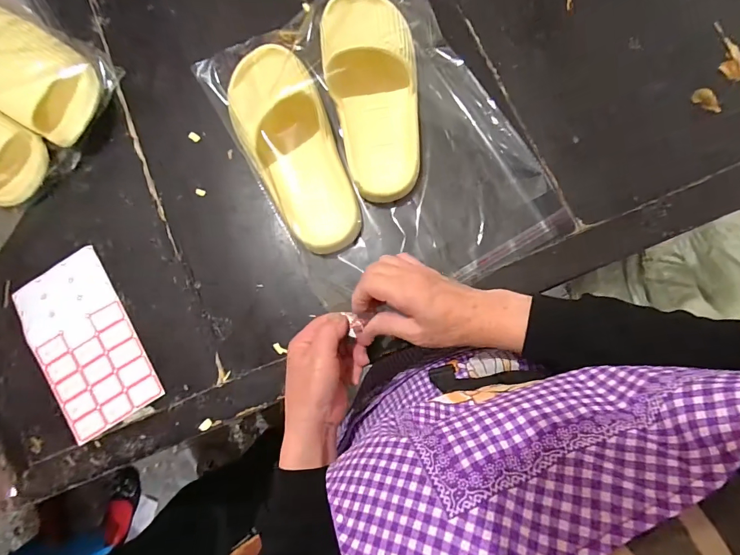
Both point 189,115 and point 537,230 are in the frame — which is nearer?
point 537,230

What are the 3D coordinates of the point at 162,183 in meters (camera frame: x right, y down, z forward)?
(-0.260, -0.118, 0.485)

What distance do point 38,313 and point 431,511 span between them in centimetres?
53.3

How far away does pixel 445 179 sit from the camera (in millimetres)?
435

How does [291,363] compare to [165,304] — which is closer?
[291,363]

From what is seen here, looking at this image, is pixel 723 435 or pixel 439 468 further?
pixel 439 468

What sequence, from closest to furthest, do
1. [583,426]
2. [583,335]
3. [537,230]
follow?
1. [583,426]
2. [583,335]
3. [537,230]

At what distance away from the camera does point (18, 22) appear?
519 millimetres

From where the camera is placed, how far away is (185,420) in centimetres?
44.4

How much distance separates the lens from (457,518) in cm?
16.8

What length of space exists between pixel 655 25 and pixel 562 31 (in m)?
0.09

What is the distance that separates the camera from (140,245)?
0.47 m

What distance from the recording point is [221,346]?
0.45 metres

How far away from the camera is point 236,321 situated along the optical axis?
0.45 metres

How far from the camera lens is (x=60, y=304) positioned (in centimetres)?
47.4

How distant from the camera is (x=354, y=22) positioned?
0.40 metres

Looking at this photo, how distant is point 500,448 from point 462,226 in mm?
279

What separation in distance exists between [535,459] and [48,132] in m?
0.64

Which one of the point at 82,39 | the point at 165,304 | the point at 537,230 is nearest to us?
the point at 537,230

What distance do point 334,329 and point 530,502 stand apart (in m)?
0.22

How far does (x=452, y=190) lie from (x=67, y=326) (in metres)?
0.49

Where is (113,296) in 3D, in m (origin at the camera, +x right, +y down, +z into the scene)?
(-0.314, 0.023, 0.474)

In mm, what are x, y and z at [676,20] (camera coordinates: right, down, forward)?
(329, -276, 416)
